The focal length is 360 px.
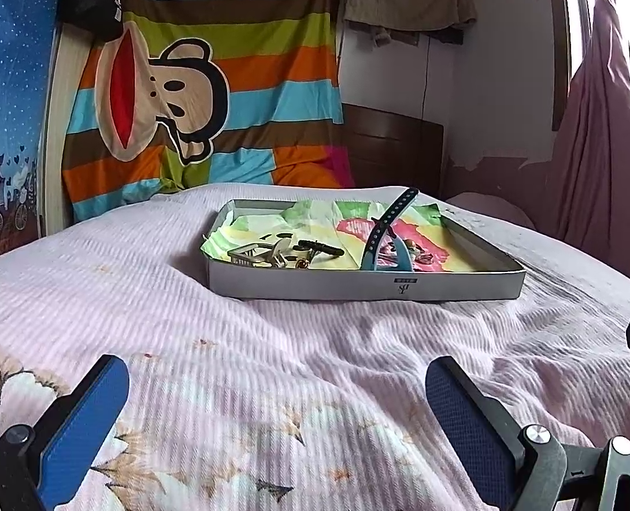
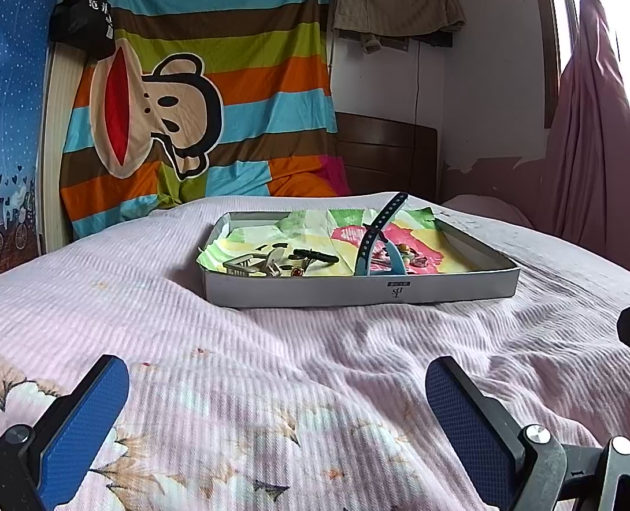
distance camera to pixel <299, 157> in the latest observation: 163.8 cm
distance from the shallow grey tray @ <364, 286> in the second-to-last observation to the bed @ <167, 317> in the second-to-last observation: 17.5 cm
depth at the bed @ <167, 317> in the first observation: 23.2 cm
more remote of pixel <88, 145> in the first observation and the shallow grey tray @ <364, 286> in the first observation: pixel <88, 145> in the first observation
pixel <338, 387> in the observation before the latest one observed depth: 20.1 cm
